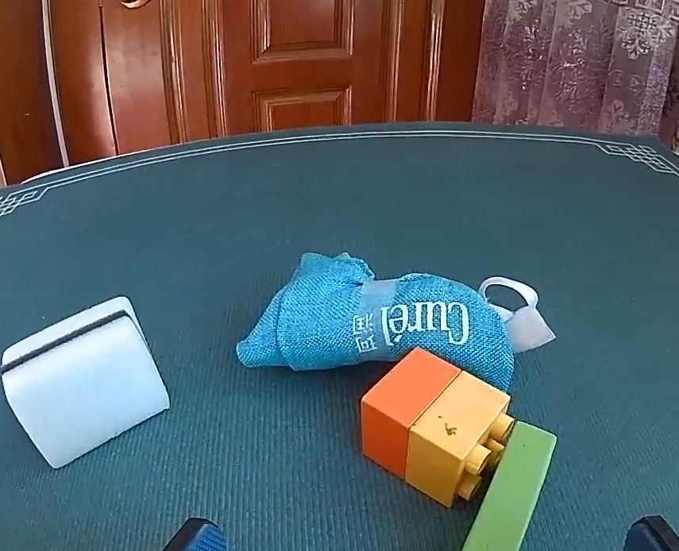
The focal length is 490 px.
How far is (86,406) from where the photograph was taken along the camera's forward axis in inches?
6.44

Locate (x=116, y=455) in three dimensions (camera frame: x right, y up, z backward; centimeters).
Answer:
(-9.2, -6.6, -17.2)

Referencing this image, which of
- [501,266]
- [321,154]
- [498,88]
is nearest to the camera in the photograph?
[501,266]

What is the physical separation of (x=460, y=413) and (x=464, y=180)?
9.96 inches

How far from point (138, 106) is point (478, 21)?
673mm

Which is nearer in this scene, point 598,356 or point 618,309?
point 598,356

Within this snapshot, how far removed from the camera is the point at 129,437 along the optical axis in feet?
0.588

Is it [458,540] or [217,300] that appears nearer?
[458,540]

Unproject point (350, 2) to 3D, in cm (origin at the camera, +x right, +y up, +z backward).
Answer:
(-0.3, 52.3, -83.1)

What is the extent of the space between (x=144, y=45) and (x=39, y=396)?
0.870 m

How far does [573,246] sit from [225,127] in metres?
0.793

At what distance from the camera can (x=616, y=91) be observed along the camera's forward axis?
1.630 feet

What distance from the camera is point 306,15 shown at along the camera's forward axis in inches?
32.98

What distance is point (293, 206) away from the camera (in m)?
0.330

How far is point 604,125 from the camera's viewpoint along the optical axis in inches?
20.55

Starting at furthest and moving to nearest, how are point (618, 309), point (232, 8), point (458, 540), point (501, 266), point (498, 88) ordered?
point (232, 8)
point (498, 88)
point (501, 266)
point (618, 309)
point (458, 540)

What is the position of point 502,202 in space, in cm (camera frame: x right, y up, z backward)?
(11.2, 5.4, -33.1)

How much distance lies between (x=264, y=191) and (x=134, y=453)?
222mm

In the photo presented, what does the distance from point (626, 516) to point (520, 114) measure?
0.596m

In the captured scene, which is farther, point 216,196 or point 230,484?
point 216,196

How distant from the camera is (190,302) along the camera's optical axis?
24.9 centimetres

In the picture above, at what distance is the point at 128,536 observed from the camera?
14.3cm

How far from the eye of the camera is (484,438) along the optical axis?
140 millimetres
